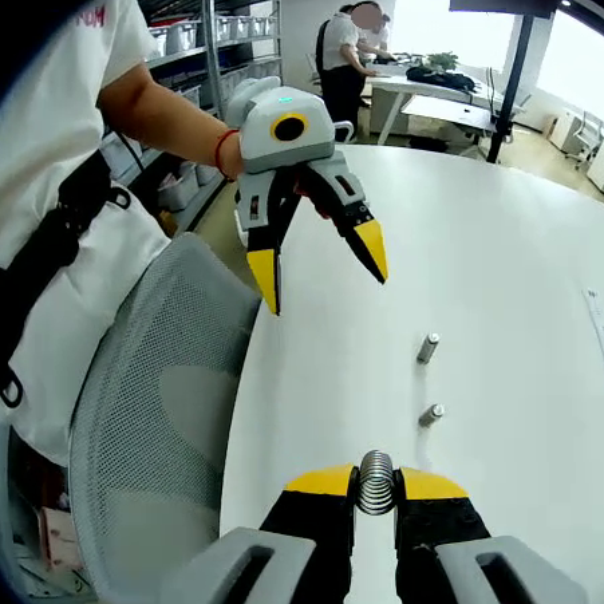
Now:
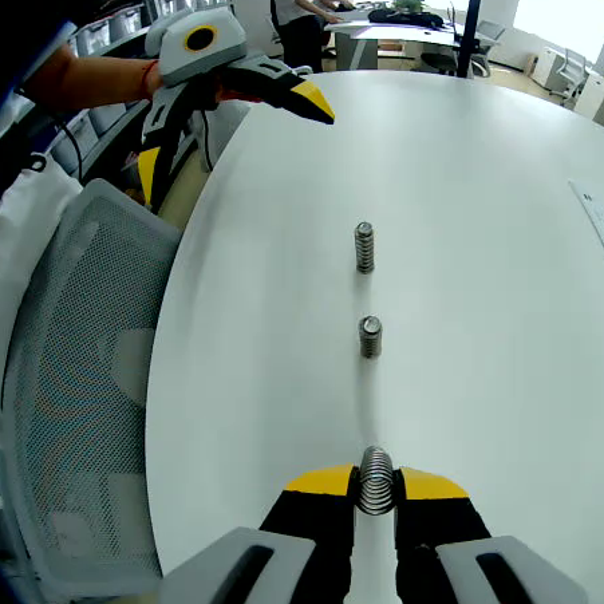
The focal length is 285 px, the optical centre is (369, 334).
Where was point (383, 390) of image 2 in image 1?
[430, 448]
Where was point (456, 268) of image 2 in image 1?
[484, 360]
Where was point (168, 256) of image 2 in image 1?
[242, 312]
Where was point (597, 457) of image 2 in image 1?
[576, 500]
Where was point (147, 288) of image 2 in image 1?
[225, 340]
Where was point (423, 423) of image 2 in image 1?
[456, 472]
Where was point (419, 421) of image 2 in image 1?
[453, 470]
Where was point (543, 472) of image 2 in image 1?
[535, 508]
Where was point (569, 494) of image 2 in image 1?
[554, 526]
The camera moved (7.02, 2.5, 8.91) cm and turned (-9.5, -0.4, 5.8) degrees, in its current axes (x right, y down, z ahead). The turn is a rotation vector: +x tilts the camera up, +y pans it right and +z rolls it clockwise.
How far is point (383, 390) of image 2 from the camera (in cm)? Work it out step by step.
Match in image 1: (430, 448)
Lens distortion: too large to triangulate
Depth by eye ≈ 22.7 cm
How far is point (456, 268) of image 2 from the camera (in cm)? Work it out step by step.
Match in image 1: (484, 360)
Lens distortion: too large to triangulate
Depth by eye ≈ 26.7 cm
